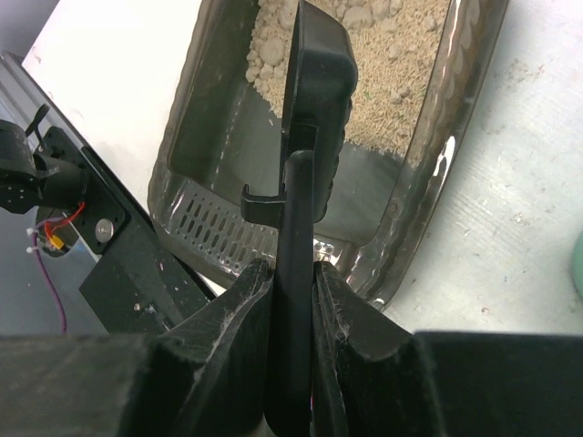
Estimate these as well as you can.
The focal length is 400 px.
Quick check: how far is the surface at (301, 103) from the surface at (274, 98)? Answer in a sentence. Measured in 3D, the distance from the surface at (301, 103) to the surface at (274, 98) is 0.263 m.
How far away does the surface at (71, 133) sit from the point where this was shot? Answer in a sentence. The range from the camera to the surface at (71, 133) is 0.547 m.
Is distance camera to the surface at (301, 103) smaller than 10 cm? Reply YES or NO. NO
